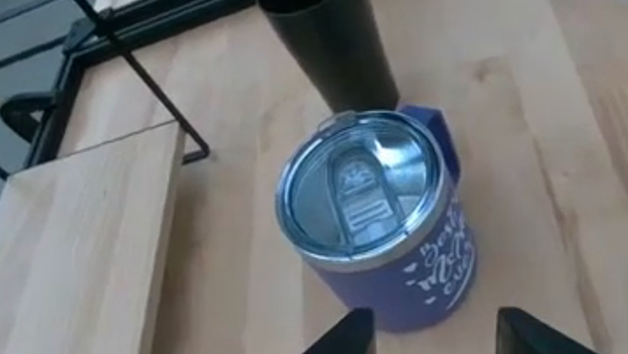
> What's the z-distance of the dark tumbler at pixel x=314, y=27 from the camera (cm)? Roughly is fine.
The camera is separated from the dark tumbler at pixel x=314, y=27 by 40 cm.
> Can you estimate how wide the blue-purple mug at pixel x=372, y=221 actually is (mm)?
To grasp the blue-purple mug at pixel x=372, y=221, the gripper must open about 97 mm.
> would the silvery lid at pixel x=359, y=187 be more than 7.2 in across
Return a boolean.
false
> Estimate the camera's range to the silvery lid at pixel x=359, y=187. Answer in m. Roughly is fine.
From the viewpoint of this photo, the silvery lid at pixel x=359, y=187 is 0.32 m away.
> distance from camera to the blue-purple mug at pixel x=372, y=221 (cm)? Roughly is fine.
Seen from the camera, the blue-purple mug at pixel x=372, y=221 lies at a depth of 31 cm.
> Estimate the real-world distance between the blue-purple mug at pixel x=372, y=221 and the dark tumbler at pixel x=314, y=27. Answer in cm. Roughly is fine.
The actual distance between the blue-purple mug at pixel x=372, y=221 and the dark tumbler at pixel x=314, y=27 is close to 17 cm.
